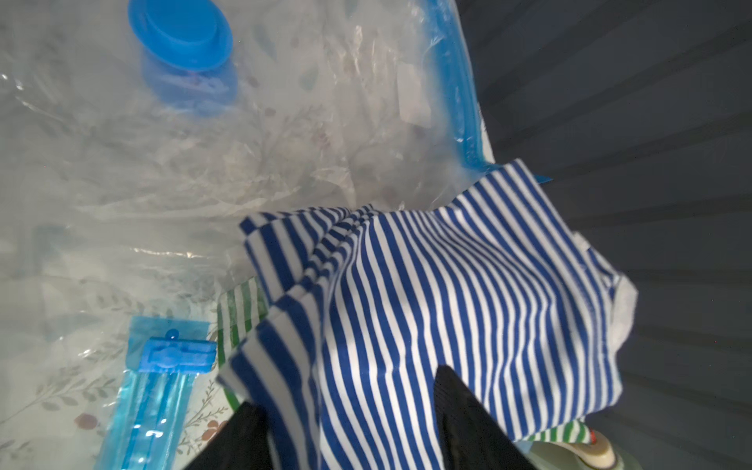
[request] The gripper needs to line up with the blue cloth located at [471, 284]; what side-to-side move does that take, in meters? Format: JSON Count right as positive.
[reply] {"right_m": 0.07}
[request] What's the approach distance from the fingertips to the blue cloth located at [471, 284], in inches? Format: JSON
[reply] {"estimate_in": 3}
